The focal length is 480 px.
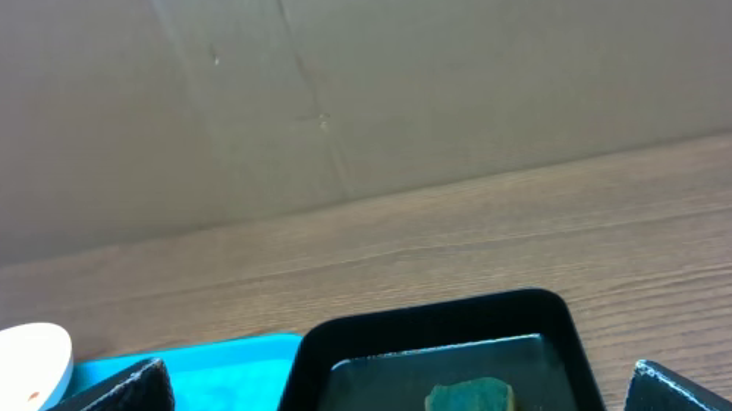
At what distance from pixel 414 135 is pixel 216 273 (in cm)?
29.5

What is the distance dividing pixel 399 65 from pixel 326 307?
297 millimetres

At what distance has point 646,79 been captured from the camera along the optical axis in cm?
52.7

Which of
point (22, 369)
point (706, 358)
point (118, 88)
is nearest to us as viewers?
point (706, 358)

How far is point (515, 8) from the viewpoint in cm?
51.5

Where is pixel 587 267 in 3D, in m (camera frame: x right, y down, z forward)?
(0.188, 0.053, 0.391)

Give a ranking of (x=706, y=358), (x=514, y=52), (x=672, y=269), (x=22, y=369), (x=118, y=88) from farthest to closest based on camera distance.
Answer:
(x=118, y=88) → (x=514, y=52) → (x=22, y=369) → (x=672, y=269) → (x=706, y=358)

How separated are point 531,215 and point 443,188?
0.146 meters

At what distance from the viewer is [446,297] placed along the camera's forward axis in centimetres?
41.2

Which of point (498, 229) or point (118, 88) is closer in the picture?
point (498, 229)

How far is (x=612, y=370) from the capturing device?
29.4cm

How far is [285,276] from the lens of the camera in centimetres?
52.5

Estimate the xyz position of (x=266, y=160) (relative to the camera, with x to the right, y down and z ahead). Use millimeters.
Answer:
(-134, -61, 658)

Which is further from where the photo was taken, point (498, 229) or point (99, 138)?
point (99, 138)

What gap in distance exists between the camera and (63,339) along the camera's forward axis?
45.3 centimetres

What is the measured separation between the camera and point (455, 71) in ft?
1.832

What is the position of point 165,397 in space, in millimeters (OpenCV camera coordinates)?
(-40, 38, 96)

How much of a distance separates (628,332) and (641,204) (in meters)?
0.184

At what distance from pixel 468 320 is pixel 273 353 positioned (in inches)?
6.60

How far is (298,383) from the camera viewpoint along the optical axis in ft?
1.050

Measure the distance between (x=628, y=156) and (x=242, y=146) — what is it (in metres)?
0.491

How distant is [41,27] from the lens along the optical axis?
61.6 centimetres
